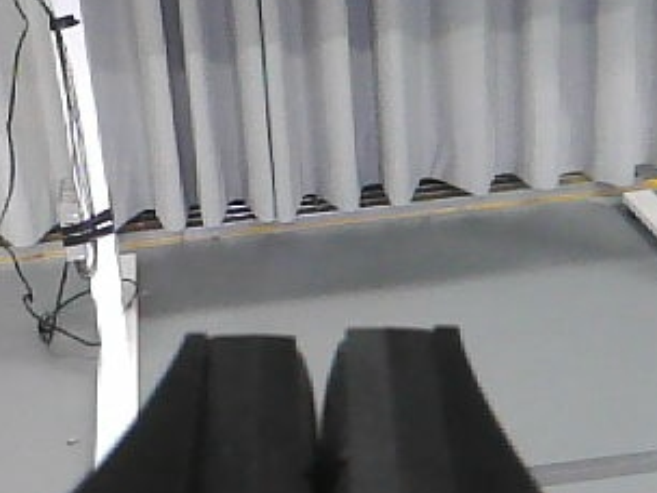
Q: Work out how far the spot at (625,130) is from the camera's viewpoint. (in feet)
A: 7.1
Q: Which is nearer in depth, the spot at (610,446) or the spot at (571,130)?
A: spot at (610,446)
Q: Which of the spot at (344,452) or the spot at (169,113) is the shorter distance from the camera?
A: spot at (344,452)
Q: Judging from the image, how far is the spot at (571,130) from the spot at (202,316)? (in feet)
A: 2.8
Q: What depth does the camera see the spot at (202,171) at? (in feet)
A: 6.8
